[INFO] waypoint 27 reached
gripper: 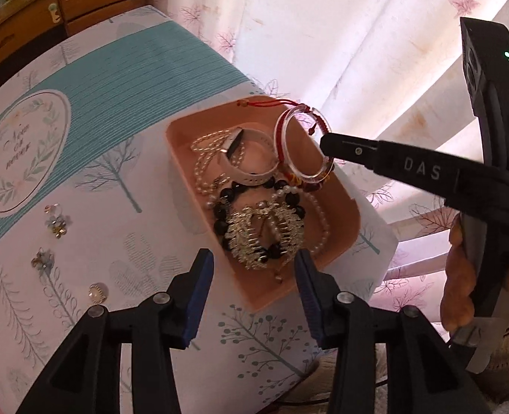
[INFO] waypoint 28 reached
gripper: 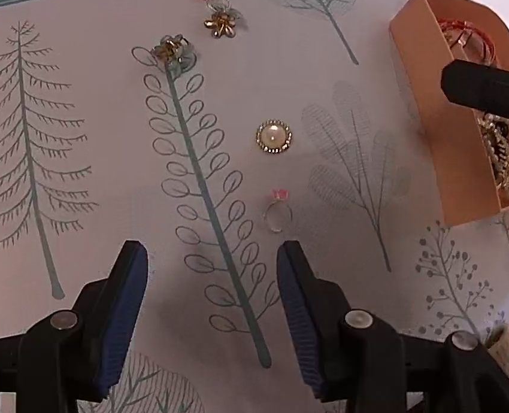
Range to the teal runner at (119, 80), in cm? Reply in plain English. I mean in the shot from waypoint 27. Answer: The teal runner at (119, 80) has a depth from the camera of 24.7 cm.
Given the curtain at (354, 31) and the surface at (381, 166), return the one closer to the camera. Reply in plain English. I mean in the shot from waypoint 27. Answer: Between the surface at (381, 166) and the curtain at (354, 31), the nearer to the camera turns out to be the surface at (381, 166).
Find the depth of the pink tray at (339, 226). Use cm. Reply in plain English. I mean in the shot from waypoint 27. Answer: Measured from the camera, the pink tray at (339, 226) is 22.6 cm away.
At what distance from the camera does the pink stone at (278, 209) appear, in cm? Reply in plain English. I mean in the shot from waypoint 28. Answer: The distance between the camera and the pink stone at (278, 209) comes out to 20.1 cm.
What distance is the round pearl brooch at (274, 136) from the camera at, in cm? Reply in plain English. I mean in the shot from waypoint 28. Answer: The estimated depth of the round pearl brooch at (274, 136) from the camera is 20.9 cm.
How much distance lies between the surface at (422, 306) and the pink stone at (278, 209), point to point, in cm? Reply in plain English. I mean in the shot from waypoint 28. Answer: The direct distance between the surface at (422, 306) and the pink stone at (278, 209) works out to 11.9 cm.
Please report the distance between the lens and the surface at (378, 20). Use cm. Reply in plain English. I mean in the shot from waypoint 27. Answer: The z-distance from the camera to the surface at (378, 20) is 17.4 cm.
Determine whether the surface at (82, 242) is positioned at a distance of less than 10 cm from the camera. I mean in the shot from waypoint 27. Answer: no
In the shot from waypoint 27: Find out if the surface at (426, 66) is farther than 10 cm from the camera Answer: yes
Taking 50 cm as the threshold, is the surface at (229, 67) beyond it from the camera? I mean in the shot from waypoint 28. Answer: no
